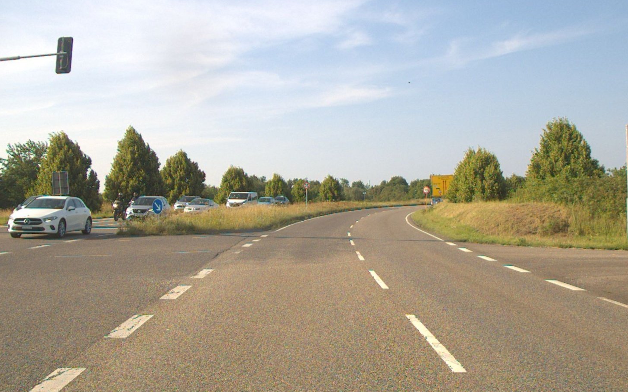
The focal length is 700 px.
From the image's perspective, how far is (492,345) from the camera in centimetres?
747

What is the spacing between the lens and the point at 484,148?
61.5 m

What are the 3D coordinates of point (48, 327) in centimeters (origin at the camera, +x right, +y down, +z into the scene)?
(-309, 146, 812)

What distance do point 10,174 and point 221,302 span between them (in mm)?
75145

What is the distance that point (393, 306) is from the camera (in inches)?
397

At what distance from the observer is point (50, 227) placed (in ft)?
80.8

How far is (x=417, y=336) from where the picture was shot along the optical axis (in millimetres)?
7917

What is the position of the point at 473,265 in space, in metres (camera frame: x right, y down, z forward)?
(3.89, 1.62, 17.12)

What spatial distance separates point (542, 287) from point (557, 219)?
1836 centimetres

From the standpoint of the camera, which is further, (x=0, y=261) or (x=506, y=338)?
(x=0, y=261)

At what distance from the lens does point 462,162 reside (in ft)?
250

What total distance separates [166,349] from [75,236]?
65.3ft

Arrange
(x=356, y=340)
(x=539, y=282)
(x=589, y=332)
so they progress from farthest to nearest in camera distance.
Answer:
(x=539, y=282)
(x=589, y=332)
(x=356, y=340)

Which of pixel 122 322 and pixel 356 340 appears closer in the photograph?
pixel 356 340

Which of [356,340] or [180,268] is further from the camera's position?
[180,268]

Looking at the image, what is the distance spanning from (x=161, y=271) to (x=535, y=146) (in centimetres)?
3768

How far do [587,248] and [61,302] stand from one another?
19242 millimetres

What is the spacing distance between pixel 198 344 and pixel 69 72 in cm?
2295

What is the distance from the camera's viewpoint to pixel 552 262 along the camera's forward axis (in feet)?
59.5

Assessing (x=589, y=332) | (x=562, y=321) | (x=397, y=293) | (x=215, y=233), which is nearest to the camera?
(x=589, y=332)

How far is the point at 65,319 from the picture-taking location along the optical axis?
8.62 m

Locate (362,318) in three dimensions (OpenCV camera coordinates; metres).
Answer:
(0.63, 1.53, 9.16)

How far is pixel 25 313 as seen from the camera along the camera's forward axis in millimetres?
9137
